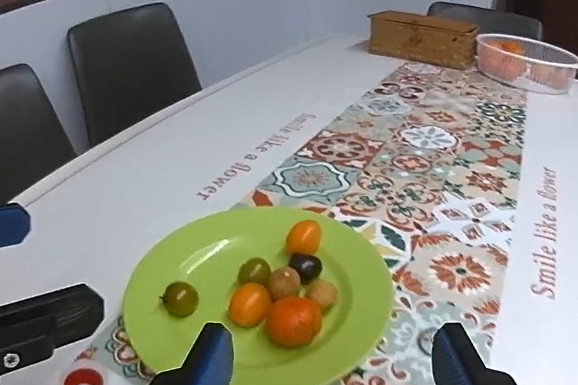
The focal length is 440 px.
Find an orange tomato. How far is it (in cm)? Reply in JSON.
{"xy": [292, 318], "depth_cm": 30.1}
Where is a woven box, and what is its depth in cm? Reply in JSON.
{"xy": [434, 40], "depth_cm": 95.3}
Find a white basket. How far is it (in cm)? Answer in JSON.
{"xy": [545, 69], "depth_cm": 83.2}
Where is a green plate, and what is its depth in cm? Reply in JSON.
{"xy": [206, 254], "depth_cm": 39.2}
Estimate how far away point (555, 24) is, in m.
1.95
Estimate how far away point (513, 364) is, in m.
0.30
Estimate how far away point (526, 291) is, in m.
0.37
